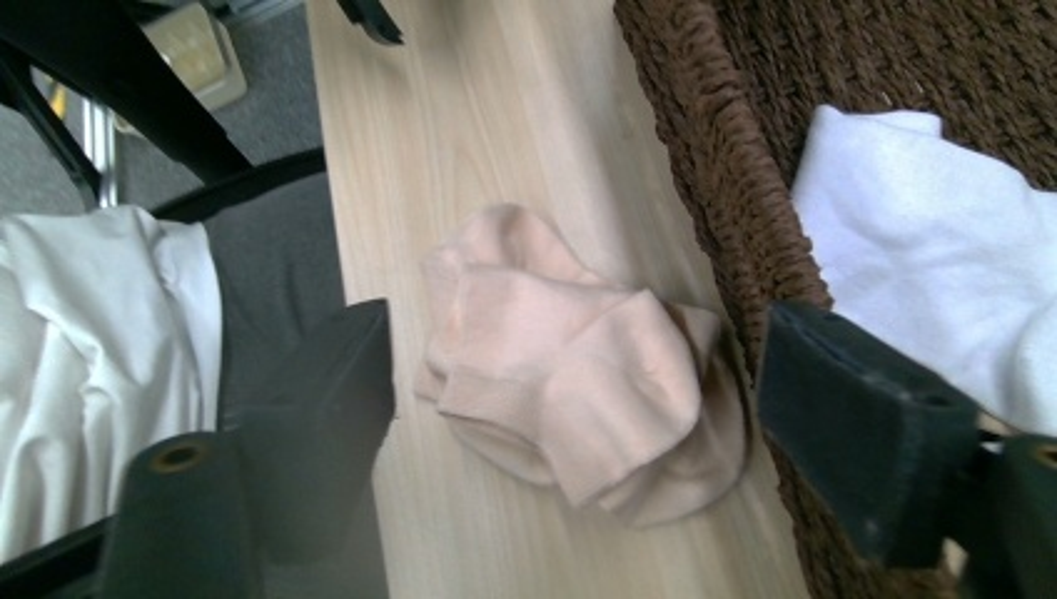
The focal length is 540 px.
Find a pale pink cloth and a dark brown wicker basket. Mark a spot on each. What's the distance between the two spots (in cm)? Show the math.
Pale pink cloth: pixel (577, 380), depth ≈ 19.0 cm
Dark brown wicker basket: pixel (798, 63), depth ≈ 23.5 cm
Difference across the image ≈ 16.6 cm
Depth difference = 23.5 - 19.0 = 4.5 cm
Straight-line distance = sqrt(difference across the image^2 + depth difference^2) = sqrt(16.6^2 + 4.5^2) = 17.2 cm
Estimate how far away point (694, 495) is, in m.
0.202
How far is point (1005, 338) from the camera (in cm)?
17.9
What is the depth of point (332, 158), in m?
0.286
